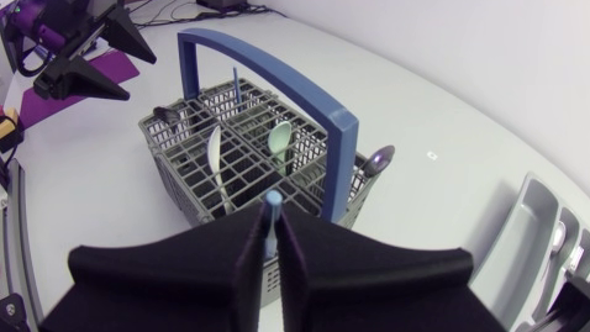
[request] Which of these is closer to the viewer: the spot at (x=246, y=83) or the spot at (x=451, y=95)?
[reply] The spot at (x=246, y=83).
[request] How far back from the lens is the spot at (x=226, y=112)?
[reply] 297 mm.
[request] Which is at less depth: the spot at (x=493, y=169) or the spot at (x=210, y=147)?
[reply] The spot at (x=210, y=147).
[request] Estimate the camera's range to the spot at (x=393, y=33).
[reply] 657 mm.
[request] What is the distance between the camera and the spot at (x=98, y=84)?
[reply] 223 mm.
[request] Calculate the distance from the spot at (x=226, y=112) to the spot at (x=246, y=83).
[reply] 61 mm.
